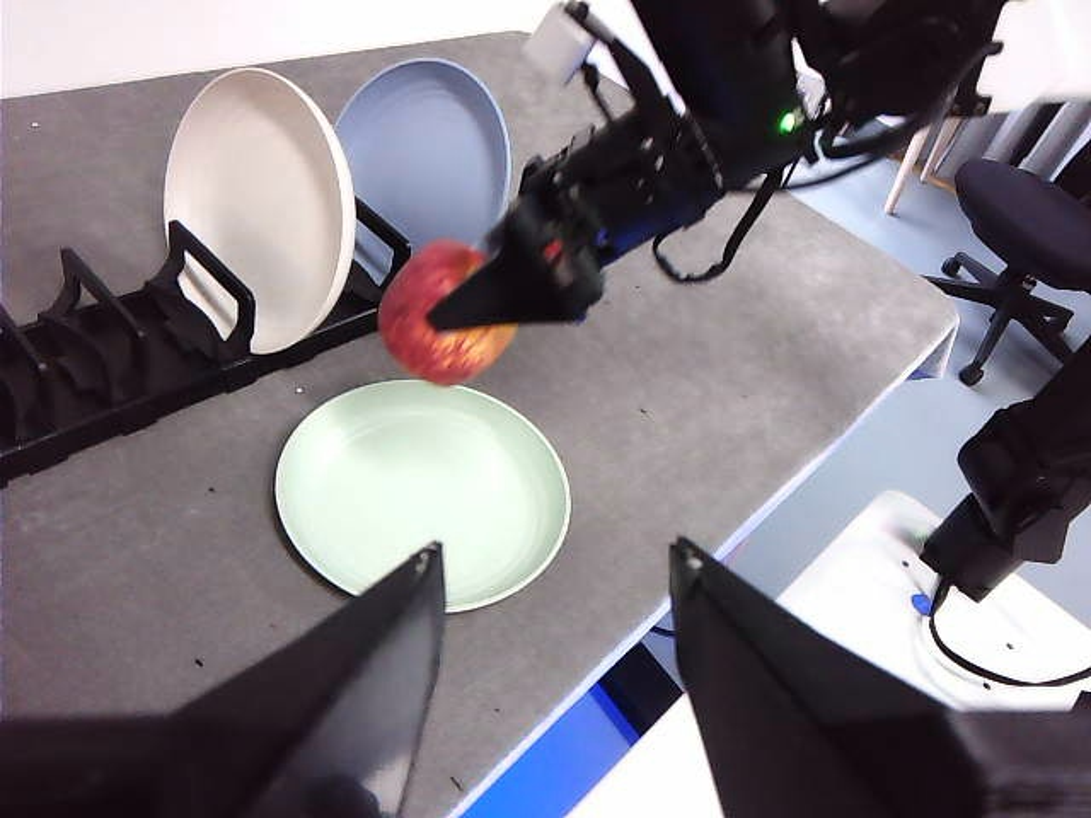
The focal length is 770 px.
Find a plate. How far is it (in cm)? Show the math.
Position in the image: (423, 488)
Endpoints: (276, 465), (569, 521)
Size in the image = √((569 - 276)² + (521 - 465)²) = 298 px
Real size ≈ 20.3 cm
Distance from the camera = focal length × real size / size in the image = 770 × 20.3 / 298 = 52.5 cm
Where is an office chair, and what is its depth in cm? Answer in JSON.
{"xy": [1032, 224], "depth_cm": 198.6}
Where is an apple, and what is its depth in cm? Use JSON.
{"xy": [418, 329], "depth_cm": 43.7}
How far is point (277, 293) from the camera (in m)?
0.57
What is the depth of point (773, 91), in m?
0.35
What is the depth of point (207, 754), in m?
0.06
